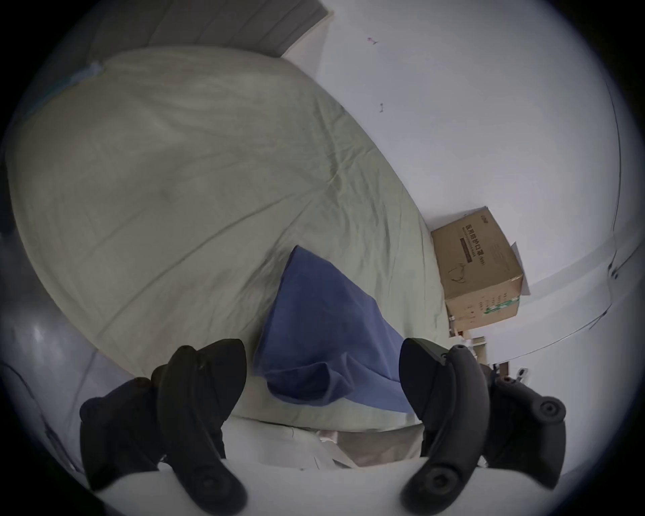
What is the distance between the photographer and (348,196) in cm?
38.6

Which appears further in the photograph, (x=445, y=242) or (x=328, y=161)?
(x=445, y=242)

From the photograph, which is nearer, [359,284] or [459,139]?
[359,284]

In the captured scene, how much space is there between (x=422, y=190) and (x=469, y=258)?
0.526 metres

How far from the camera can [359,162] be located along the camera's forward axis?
543mm

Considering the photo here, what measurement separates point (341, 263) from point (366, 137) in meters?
0.838

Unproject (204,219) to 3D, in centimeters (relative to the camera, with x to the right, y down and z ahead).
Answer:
(-10.9, -3.6, 15.3)

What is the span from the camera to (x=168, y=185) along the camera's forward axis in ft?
0.434

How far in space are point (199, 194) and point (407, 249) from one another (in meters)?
0.590

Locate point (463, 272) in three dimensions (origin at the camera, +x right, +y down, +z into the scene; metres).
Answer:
(0.821, 0.082, 0.925)

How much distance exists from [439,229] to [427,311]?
950 mm

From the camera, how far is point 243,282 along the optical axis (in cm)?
16.3

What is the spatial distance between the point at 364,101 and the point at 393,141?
0.280 m

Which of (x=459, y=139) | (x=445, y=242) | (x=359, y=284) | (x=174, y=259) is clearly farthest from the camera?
(x=445, y=242)

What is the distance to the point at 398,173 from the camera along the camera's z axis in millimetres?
1049

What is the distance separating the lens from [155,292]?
0.339 feet

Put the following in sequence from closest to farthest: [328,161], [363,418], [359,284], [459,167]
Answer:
[363,418] → [359,284] → [328,161] → [459,167]

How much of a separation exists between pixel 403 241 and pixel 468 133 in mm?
876

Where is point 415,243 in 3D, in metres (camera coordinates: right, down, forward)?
(0.367, -0.060, 0.705)

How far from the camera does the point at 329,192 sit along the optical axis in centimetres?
33.4

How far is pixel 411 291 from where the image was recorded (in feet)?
1.593

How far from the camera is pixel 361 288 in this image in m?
0.304

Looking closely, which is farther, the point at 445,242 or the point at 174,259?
the point at 445,242
